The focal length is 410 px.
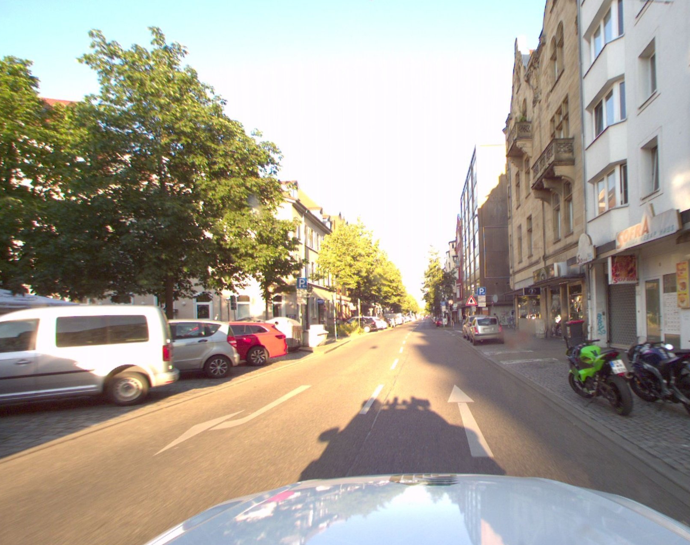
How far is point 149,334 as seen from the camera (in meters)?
8.40

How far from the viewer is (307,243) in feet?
157

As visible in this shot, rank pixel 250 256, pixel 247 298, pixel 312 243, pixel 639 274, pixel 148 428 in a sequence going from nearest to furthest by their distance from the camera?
pixel 148 428, pixel 639 274, pixel 250 256, pixel 247 298, pixel 312 243

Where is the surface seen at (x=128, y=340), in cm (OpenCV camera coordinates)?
(-379, 126, 819)

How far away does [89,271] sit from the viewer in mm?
14543

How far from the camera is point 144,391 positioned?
8183 millimetres

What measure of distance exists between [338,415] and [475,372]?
228 inches

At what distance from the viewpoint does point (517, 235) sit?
1135 inches

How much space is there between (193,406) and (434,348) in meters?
14.2

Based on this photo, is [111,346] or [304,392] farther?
[304,392]

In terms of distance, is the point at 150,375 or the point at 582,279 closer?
the point at 150,375

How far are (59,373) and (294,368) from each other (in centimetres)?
674

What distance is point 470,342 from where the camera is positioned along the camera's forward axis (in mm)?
22948

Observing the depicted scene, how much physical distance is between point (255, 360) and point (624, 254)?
13116mm

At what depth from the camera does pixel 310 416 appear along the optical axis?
6604 millimetres

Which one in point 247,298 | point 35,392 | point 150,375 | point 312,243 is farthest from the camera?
point 312,243

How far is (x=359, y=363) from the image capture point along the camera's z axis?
14.0 m

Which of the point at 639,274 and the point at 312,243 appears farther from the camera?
the point at 312,243

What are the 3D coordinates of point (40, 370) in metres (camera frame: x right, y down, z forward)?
(-4.88, 1.65, 7.65)

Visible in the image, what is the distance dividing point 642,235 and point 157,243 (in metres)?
14.8

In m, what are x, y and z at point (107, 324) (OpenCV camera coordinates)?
(-4.11, 0.98, 8.19)

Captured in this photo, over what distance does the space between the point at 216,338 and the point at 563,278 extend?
13544 millimetres

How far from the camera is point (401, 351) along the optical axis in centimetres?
1883
